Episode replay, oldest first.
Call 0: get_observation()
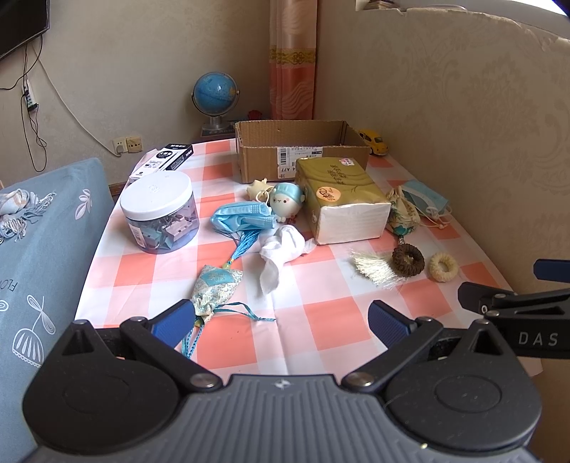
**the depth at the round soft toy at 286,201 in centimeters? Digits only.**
34.9

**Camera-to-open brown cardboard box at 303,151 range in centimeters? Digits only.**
41.5

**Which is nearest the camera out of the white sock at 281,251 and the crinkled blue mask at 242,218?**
white sock

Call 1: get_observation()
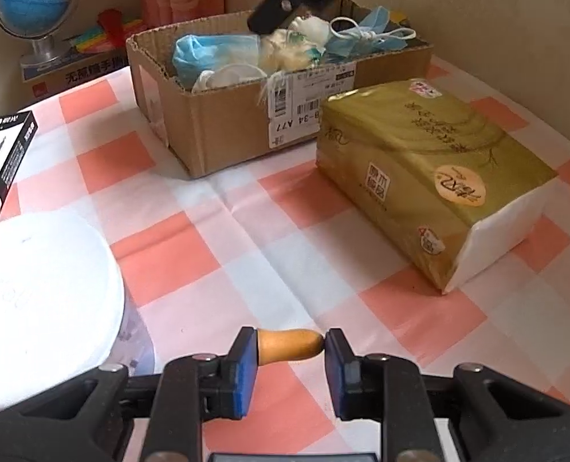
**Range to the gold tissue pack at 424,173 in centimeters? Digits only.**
21.5

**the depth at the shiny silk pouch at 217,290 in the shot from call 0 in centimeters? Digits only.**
25.5

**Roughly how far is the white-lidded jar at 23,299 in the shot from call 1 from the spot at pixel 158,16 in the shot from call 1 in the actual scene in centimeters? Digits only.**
86.2

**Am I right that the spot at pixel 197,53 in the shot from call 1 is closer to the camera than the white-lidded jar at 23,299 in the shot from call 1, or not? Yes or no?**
no

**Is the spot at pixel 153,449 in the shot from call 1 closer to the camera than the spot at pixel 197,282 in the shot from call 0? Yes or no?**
yes

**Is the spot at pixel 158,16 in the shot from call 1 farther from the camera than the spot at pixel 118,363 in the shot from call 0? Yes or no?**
yes

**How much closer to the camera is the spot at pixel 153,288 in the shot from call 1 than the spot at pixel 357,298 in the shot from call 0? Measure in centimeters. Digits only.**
3.8

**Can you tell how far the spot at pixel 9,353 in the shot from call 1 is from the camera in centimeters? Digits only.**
13.2

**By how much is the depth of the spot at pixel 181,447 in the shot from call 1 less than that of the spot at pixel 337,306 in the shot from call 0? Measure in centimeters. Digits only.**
20.2

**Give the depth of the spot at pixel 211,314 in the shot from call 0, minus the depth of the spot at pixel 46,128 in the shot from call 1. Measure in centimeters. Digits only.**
-10.6

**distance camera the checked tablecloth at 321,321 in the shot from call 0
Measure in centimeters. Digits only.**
25.4

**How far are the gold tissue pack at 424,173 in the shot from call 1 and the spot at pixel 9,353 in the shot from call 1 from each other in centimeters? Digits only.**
21.0

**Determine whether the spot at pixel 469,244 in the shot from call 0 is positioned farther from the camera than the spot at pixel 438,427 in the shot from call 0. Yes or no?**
yes

